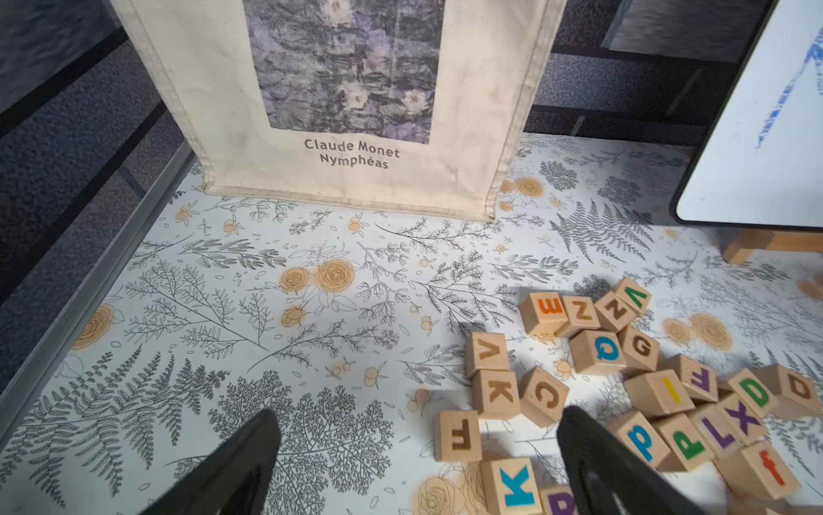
The flowery cloth at (310, 312) has a depth from the camera of 28 cm.
Centering the tool tip on the flowery cloth at (310, 312) calls for a sideways translation of 10 cm left.
Along where the gripper points, the separation between its tips and the plain block at (544, 392) is 10 cm.
My fingers reach the pale wooden block at (458, 446) once I move 3 cm right, 12 cm down and 6 cm forward.
Measured against the claw, the plain block at (544, 392) lies right.
